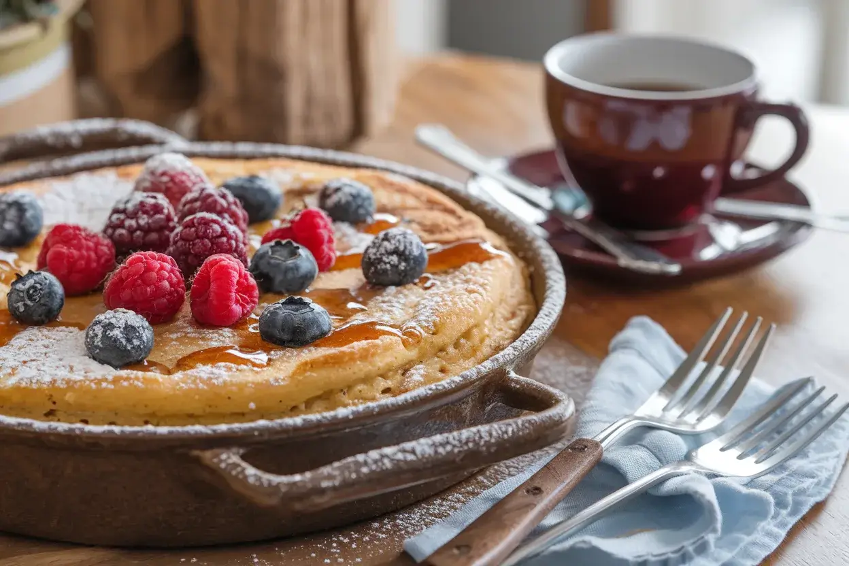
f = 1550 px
Input: What is the direct line distance between the raspberry at pixel (147, 287) and the silver spoon at pixel (545, 203), in cm? Digits only.
Output: 21.5
Input: For the blueberry at pixel (294, 322) and the silver spoon at pixel (545, 203), whose distance to the camera is larger?
Output: silver spoon
Input: From the camera, how far is the dark red saucer at pixel (681, 244), in cm? Digits only.
Output: 60.4
Input: what is distance of the dark red mug at pixel (656, 124) to the camera
I need it in cm. Digits only.
Output: 57.6
Input: Determine whether the baking dish handle at pixel (407, 456) is positioned at a distance of less than 20 cm from the camera. Yes or no?
Output: No
Input: What depth would a depth sensor at the camera report for the raspberry at pixel (147, 287), in cm? Digits only.
Output: 45.3
